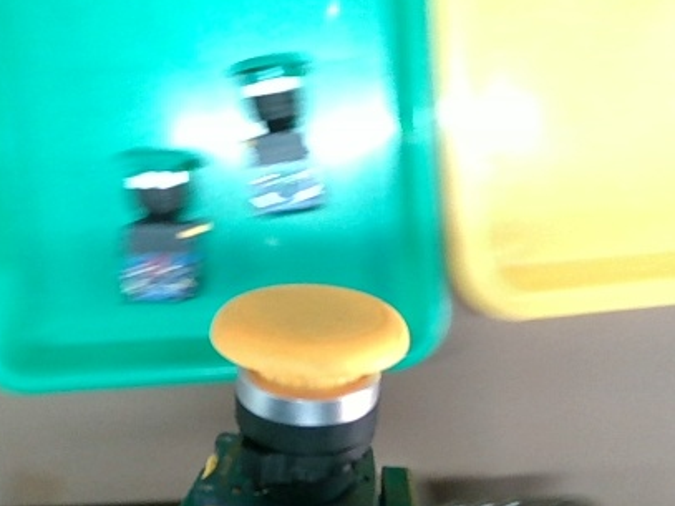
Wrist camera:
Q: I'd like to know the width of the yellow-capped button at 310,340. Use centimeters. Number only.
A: 4.1
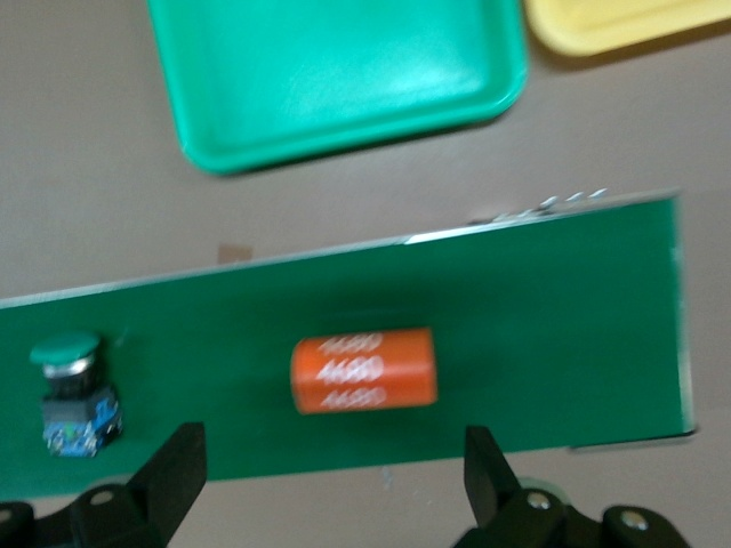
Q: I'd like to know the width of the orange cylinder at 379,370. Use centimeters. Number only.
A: 4.4
